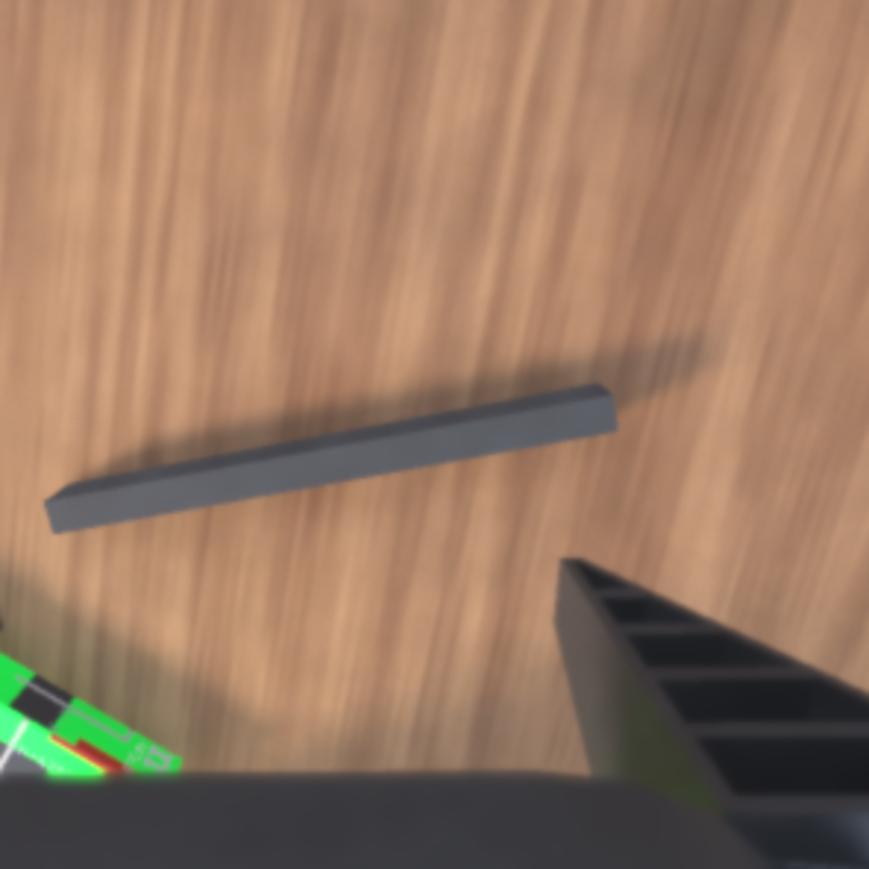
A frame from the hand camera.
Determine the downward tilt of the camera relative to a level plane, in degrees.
75
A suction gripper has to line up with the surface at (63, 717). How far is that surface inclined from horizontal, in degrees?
89
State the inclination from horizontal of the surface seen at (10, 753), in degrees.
0
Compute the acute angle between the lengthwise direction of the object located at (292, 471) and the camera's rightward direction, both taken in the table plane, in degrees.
11
